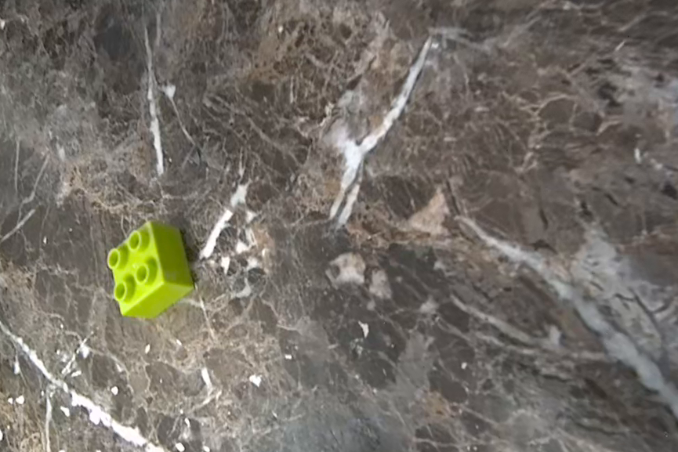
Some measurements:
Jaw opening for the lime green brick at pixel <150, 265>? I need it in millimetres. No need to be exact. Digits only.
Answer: 37
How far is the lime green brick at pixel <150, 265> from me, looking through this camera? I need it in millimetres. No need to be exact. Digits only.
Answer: 236
